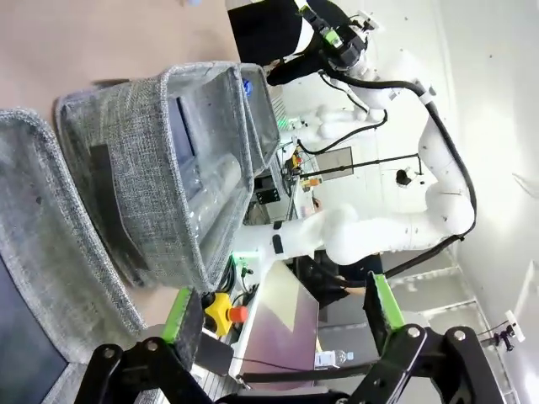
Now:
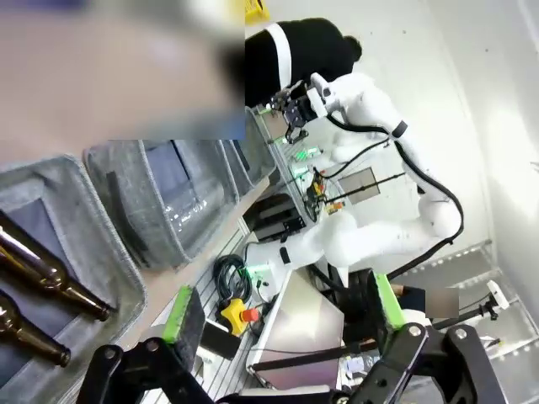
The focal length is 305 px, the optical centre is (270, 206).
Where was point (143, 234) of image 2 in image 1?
[146, 248]
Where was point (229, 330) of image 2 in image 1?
[213, 332]
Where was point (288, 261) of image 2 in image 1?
[281, 251]
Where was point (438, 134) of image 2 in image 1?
[420, 124]
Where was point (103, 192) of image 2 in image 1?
[82, 176]
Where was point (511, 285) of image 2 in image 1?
[469, 285]
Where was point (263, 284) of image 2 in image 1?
[247, 272]
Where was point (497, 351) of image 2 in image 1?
hidden
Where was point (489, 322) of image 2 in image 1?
[445, 318]
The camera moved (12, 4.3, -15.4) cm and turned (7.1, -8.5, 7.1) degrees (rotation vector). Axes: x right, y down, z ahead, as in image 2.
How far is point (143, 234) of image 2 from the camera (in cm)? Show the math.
Match in image 1: (146, 248)
Lens distortion: too large to triangulate
Depth by eye: about 42.2 cm
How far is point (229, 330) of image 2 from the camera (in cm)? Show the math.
Match in image 1: (213, 332)
Lens distortion: too large to triangulate
Depth by eye: about 79.5 cm
